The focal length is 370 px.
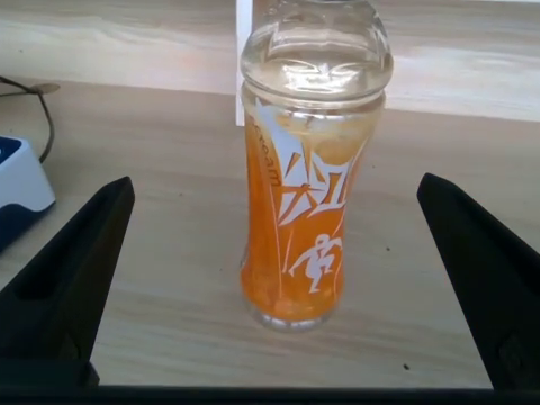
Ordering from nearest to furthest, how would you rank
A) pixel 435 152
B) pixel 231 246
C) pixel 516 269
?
pixel 516 269 < pixel 231 246 < pixel 435 152

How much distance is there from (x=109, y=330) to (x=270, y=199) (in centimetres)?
15.6

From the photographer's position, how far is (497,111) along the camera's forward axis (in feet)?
1.74

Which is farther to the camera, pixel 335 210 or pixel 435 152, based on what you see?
pixel 435 152

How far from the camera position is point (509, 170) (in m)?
0.43

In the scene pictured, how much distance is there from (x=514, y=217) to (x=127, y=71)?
562 millimetres

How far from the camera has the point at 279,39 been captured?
14.5 cm

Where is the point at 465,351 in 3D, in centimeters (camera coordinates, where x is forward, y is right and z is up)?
(25.2, 13.1, -10.0)

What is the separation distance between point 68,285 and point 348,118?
0.382 ft

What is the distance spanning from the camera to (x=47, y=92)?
56.7 cm

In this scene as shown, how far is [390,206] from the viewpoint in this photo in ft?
1.21

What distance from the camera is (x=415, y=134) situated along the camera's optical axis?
488 millimetres

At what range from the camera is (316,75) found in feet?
0.46

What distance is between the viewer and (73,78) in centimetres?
60.4

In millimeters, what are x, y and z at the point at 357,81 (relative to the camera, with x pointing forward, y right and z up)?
(139, 32, 45)

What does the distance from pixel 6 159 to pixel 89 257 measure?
10.32 inches

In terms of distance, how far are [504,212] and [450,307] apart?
0.478 feet

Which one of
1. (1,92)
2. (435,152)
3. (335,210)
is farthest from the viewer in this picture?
(1,92)

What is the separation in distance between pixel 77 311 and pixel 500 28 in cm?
56.9

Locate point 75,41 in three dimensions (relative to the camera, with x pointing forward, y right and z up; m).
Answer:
(0.569, -0.308, 0.256)

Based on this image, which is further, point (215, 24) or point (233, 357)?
point (215, 24)

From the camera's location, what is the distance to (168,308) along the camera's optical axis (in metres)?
0.27

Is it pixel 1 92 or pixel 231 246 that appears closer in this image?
pixel 231 246
